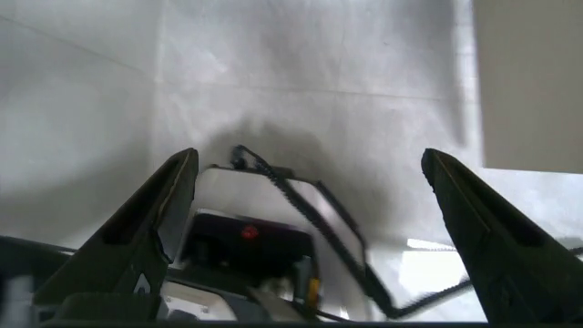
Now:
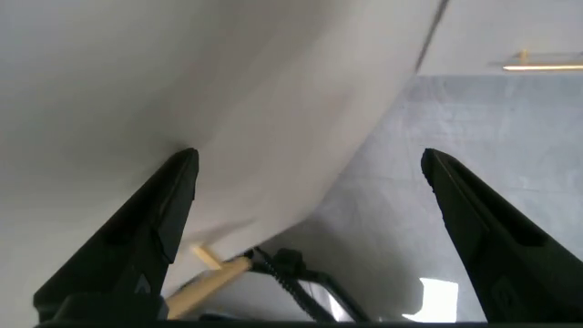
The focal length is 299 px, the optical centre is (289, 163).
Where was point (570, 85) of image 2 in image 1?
out of view
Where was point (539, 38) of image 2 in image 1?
out of view
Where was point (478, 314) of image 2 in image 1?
hidden
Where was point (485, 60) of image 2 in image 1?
out of view
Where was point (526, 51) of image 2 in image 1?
out of view
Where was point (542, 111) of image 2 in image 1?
out of view
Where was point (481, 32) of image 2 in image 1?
out of view
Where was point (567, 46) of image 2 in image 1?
out of view
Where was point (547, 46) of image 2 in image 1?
out of view
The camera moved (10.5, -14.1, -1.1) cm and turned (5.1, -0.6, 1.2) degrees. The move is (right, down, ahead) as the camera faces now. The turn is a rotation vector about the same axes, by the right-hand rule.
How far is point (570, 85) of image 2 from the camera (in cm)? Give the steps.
Same point in image 1: out of view, so can't triangulate
Estimated depth ≈ 68.0 cm
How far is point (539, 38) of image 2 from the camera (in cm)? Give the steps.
Same point in image 1: out of view, so can't triangulate
Estimated depth ≈ 47.9 cm
